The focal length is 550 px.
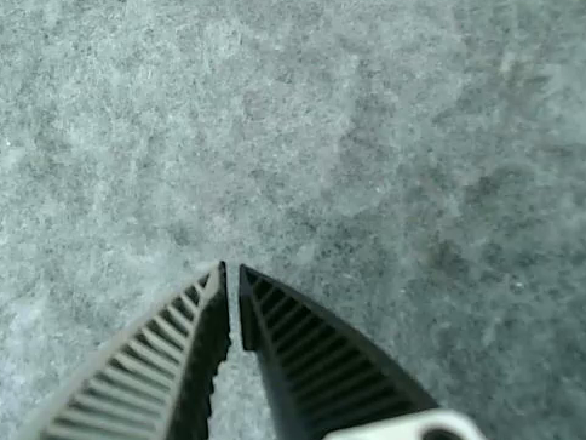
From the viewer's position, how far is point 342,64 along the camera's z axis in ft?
0.51

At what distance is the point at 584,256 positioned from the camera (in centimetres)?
14.1

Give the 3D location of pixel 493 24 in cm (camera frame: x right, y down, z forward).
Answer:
(5.4, -5.2, 14.8)

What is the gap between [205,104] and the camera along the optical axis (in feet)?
0.53

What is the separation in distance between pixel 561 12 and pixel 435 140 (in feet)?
0.15

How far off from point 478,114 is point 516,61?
17 mm

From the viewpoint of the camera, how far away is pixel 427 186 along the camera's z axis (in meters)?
0.15

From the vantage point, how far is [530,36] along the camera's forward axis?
0.15 m

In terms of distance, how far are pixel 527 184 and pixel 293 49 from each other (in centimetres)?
7.4

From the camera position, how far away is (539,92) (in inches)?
5.70

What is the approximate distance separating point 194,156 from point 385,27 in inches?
2.60

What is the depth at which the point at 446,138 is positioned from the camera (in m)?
0.15

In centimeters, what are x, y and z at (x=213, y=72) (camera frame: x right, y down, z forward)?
(-2.4, -4.4, 16.1)

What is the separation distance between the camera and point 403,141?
0.493ft

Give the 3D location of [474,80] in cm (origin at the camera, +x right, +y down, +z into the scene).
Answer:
(4.8, -3.7, 14.8)

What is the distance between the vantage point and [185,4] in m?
0.17

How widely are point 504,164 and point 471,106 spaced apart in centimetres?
1.8

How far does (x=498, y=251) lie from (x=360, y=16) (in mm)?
74
